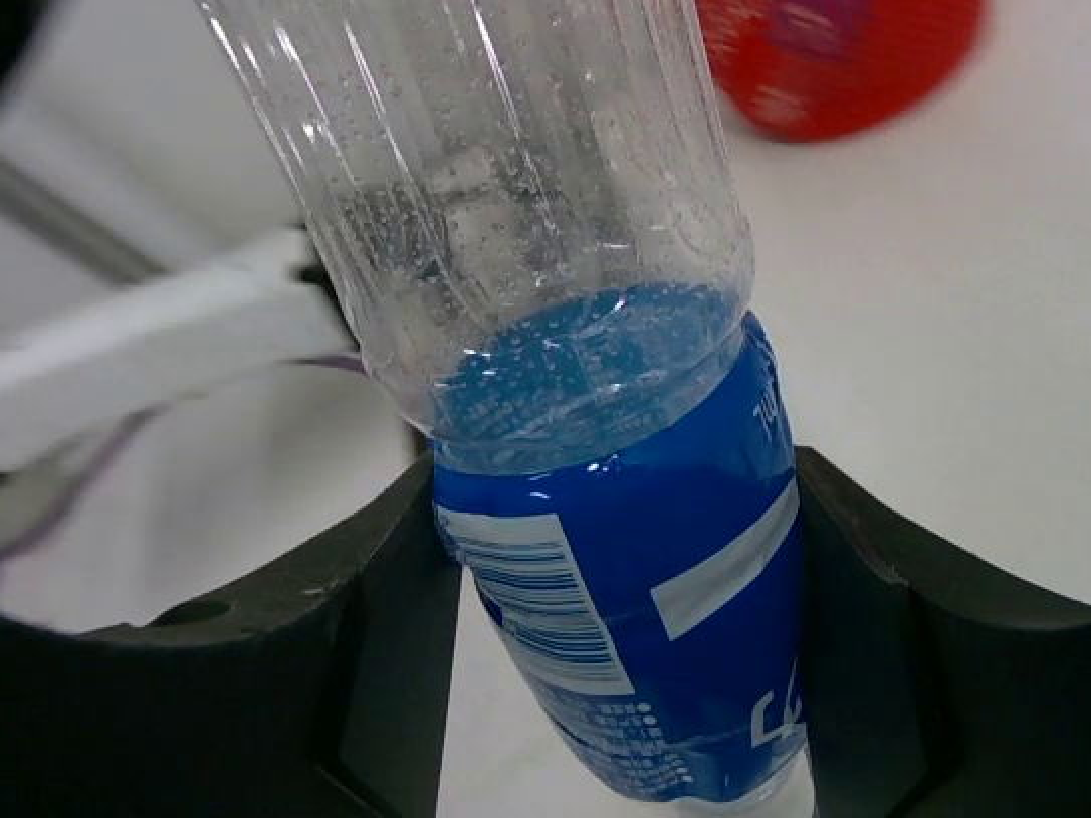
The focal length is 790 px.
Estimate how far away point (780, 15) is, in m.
0.439
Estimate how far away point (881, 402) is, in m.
0.386
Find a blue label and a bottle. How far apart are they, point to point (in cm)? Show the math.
Blue label: at (637, 571), depth ≈ 10.4 cm
Bottle: at (579, 294), depth ≈ 10.6 cm
Offset across the image ≈ 3.7 cm
Depth offset = 10.6 − 10.4 = 0.2 cm
Distance = √(offset across the image² + depth offset²) = √(3.7² + 0.2²) = 3.7 cm
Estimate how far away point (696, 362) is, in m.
0.105
